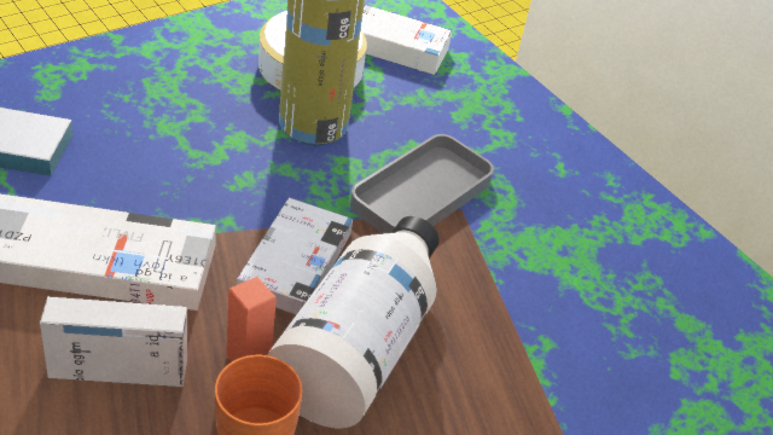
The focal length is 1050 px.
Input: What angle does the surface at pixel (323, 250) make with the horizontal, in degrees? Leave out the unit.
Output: 0
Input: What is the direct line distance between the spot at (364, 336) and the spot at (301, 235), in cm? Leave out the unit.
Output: 13
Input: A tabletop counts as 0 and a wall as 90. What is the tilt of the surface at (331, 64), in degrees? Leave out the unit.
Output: 90
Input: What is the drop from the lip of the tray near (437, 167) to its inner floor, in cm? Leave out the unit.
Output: 1
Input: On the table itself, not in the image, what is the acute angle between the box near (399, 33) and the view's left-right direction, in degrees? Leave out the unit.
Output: 19
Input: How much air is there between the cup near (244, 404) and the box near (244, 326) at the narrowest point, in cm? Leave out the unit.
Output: 2
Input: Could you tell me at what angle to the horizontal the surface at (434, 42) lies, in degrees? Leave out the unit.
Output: 0
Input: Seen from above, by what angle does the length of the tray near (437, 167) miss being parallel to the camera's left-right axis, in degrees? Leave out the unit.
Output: 48
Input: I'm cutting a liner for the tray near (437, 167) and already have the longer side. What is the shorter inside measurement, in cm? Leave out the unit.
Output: 5
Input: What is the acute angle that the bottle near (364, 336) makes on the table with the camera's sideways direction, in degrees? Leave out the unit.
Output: 65
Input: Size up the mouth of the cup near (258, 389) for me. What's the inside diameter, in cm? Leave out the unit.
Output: 4
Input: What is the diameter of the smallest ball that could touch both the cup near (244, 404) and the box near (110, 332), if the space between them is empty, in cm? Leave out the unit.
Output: 3
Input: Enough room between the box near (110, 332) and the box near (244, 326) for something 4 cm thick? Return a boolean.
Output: false
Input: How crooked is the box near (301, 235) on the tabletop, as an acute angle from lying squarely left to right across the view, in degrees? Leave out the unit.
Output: 71
